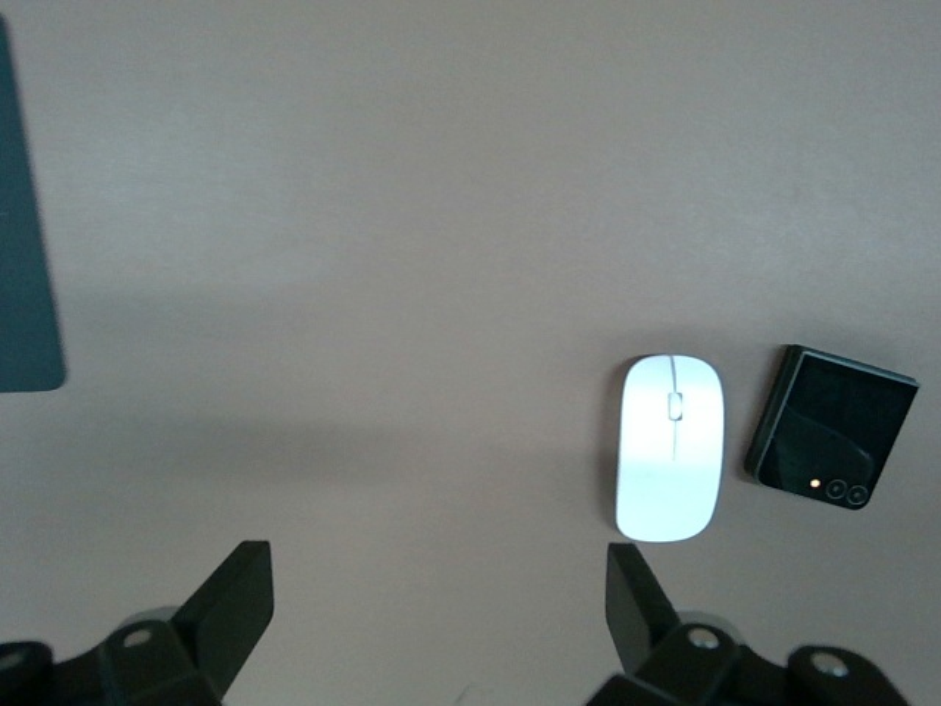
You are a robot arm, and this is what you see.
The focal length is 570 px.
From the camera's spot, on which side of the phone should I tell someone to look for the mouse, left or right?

Left.

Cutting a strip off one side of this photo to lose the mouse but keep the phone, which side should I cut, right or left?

Left.

